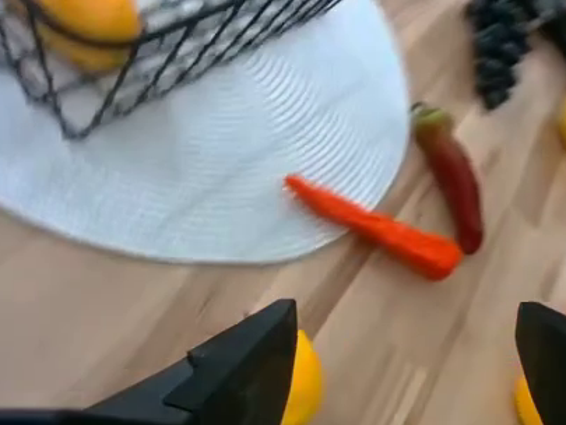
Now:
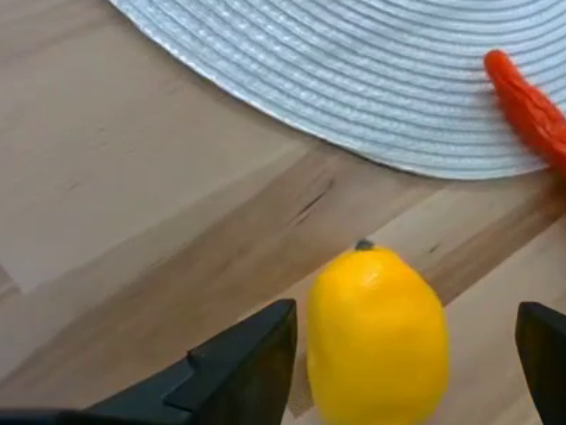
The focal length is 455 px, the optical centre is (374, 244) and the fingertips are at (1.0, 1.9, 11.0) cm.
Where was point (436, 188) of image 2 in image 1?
[281, 267]
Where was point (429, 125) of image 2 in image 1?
[264, 230]
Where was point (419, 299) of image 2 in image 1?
[300, 339]
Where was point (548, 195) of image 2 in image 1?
[354, 248]
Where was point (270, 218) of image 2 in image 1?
[181, 322]
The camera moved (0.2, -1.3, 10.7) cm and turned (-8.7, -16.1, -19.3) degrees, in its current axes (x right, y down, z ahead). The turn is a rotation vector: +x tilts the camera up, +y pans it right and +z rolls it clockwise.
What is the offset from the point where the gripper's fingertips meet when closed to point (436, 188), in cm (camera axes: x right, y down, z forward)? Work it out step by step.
Same point in image 1: (281, 267)
Lens distortion: small, but the point shifts too little to triangulate reliably
Estimated depth ≈ 19.4 cm
Right of the camera = (x - centre x) * depth / focal length = (436 - 374) * 19.4 / 455 = 2.6 cm
Down from the camera = (y - centre y) * depth / focal length = (188 - 244) * 19.4 / 455 = -2.4 cm
Offset = (right, down, depth) - fingertips = (2.6, -2.4, 19.4) - (1.0, 1.9, 11.0) = (1.6, -4.3, 8.4) cm
Between the fingers? no
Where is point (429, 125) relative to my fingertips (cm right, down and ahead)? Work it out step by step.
Same point in image 1: (264, 230)
Lens distortion: small
Corrected for the turn = (264, 230) rotated by (8.7, 16.1, 19.3) degrees = (413, 148)
Parallax in y = 148 - 125 = 23 px
Pixels from centre = 148 - 244 = -96 px
Depth = (focal length * move down - pixels from centre * move ahead) / parallax = (455 * (-1.3) - (-96) * 10.7) / 23 = (-591.5 - (-1027.2)) / 23 = 435.7 / 23 = 18.9 cm
Right of the camera = (x - centre x) * depth / focal length = (429 - 374) * 18.9 / 455 = 2.3 cm
Down from the camera = (y - centre y) * depth / focal length = (125 - 244) * 18.9 / 455 = -4.9 cm
Offset = (right, down, depth) - fingertips = (2.3, -4.9, 18.9) - (1.0, 1.9, 11.0) = (1.3, -6.8, 7.9) cm
Between the fingers? no
